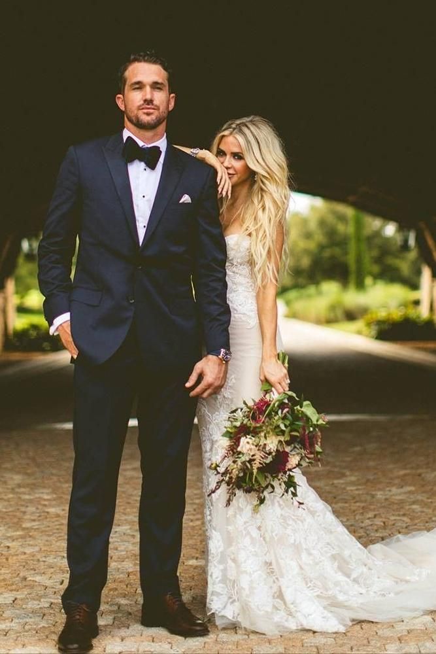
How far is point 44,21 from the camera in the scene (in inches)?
508

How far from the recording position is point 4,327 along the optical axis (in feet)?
94.8

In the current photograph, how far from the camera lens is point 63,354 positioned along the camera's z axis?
2725 centimetres

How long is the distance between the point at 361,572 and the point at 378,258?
56.9m

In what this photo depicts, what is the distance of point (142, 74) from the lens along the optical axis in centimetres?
412

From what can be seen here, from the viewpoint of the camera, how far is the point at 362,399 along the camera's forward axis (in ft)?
48.8

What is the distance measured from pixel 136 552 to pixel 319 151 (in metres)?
16.2

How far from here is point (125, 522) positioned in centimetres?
654

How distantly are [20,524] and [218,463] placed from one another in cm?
256

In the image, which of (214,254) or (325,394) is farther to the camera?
(325,394)

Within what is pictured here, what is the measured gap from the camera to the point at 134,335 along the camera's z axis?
4.20 meters

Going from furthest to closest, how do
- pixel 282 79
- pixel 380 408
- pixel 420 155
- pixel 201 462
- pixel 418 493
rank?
pixel 420 155 > pixel 282 79 > pixel 380 408 > pixel 201 462 > pixel 418 493

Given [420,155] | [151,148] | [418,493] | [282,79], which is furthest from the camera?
[420,155]

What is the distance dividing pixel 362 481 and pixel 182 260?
4.22 meters

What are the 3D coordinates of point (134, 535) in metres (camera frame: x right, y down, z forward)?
(-0.50, 1.24, 6.17)

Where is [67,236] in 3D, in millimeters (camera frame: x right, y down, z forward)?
(-607, -366, 4172)

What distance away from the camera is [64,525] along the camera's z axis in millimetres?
6445

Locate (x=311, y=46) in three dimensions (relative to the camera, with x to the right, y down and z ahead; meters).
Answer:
(1.31, -3.91, 14.43)

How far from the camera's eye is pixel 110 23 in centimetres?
1350

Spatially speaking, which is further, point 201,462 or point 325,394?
point 325,394

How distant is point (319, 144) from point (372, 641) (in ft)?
56.1

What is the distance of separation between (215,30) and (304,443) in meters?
11.0

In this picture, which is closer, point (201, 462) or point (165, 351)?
point (165, 351)
